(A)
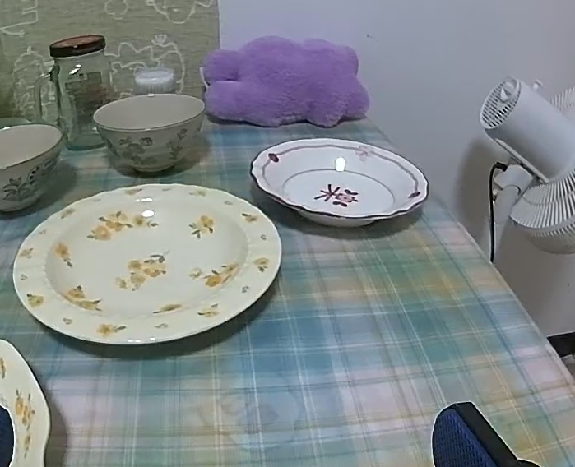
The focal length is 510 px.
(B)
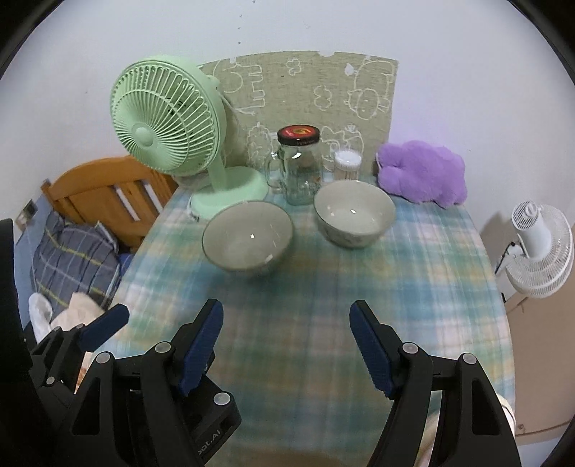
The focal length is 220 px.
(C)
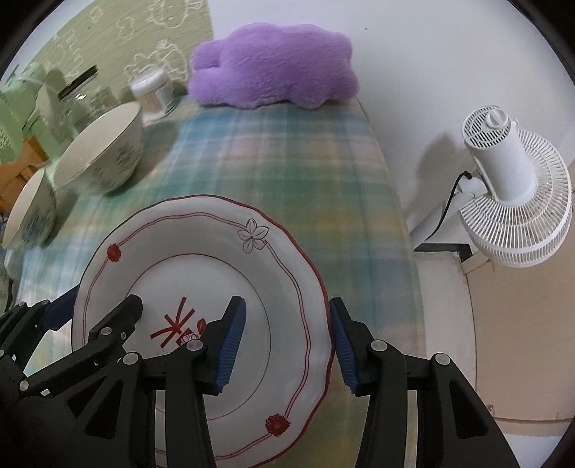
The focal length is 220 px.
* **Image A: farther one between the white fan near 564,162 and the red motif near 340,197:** white fan
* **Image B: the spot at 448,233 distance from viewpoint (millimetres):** 346
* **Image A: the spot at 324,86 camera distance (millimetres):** 670
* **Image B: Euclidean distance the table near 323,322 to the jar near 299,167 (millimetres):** 245
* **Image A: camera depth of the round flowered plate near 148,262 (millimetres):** 402
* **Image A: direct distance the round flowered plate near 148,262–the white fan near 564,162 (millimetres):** 607
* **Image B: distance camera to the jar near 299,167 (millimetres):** 351
